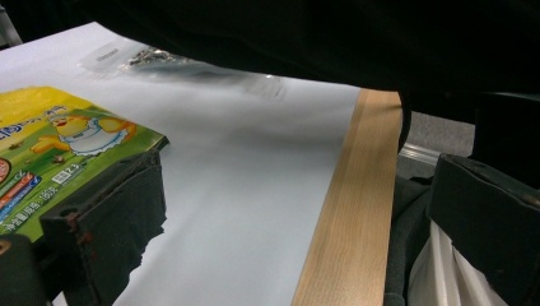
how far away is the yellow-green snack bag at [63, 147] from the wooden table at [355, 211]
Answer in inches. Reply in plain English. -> distance from the wooden table at [355, 211] to the yellow-green snack bag at [63, 147] is roughly 9.4 inches
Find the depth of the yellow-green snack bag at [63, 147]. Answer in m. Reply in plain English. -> The yellow-green snack bag at [63, 147] sits 0.212 meters from the camera.
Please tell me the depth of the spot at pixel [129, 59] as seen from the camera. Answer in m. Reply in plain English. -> The estimated depth of the spot at pixel [129, 59] from the camera is 0.375 meters.
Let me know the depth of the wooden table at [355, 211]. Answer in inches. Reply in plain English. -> The distance between the lens and the wooden table at [355, 211] is 9.1 inches.
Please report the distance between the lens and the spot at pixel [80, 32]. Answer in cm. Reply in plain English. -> From where the picture was taken, the spot at pixel [80, 32] is about 46.7 centimeters away.
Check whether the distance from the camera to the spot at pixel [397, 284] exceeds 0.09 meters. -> Yes.
